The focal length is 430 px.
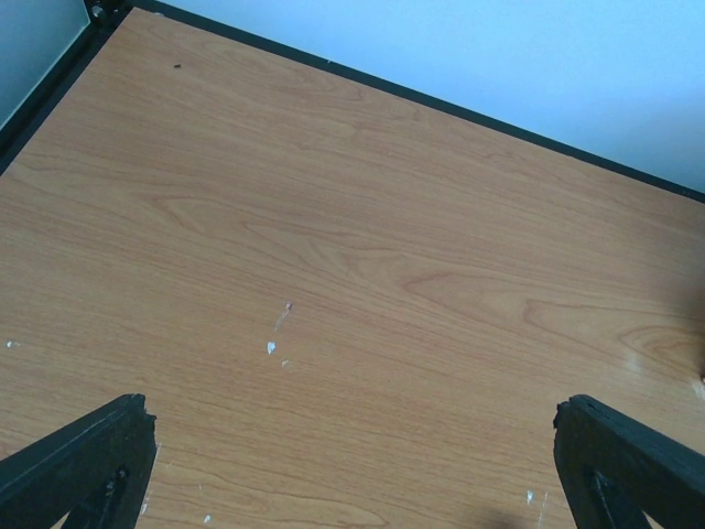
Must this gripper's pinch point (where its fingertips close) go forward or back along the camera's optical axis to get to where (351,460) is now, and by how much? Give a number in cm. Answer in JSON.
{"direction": "forward", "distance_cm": 18.4}

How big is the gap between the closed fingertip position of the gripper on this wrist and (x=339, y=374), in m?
0.21

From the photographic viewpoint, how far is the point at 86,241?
0.30m

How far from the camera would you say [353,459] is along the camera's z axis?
280mm

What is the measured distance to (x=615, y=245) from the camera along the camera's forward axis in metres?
0.42

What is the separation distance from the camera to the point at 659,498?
0.208 feet

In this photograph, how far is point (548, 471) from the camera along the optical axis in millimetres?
305

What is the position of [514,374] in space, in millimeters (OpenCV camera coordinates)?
(129, 84, 333)

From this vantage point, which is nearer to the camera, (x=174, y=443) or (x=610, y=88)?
(x=174, y=443)

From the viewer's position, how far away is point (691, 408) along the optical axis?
356 millimetres

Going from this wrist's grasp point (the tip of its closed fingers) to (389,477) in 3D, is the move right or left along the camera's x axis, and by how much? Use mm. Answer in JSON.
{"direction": "right", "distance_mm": 25}

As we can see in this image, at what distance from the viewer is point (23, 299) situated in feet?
0.91

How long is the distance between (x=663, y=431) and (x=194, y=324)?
372 mm

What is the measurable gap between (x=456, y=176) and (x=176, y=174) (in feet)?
0.82

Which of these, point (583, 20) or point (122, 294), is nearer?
point (122, 294)

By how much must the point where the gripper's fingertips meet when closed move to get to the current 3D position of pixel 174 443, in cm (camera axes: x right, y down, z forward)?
(-10.7, 7.3, 16.5)

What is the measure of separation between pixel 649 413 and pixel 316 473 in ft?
0.90

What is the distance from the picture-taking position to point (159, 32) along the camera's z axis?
40.7 centimetres

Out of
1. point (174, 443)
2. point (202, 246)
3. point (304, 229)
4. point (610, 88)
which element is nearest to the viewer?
point (174, 443)

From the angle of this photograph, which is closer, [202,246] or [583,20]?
[202,246]

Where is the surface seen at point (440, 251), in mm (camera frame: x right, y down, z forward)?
(78, -12, 368)

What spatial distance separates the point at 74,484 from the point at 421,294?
11.62 inches

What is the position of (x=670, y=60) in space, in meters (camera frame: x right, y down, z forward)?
(0.293, -0.187, 0.388)

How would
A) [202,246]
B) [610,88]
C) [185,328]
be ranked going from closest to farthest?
[185,328] → [202,246] → [610,88]

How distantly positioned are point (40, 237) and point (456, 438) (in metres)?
0.32

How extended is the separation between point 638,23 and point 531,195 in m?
0.17

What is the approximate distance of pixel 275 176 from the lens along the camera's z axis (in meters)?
0.36
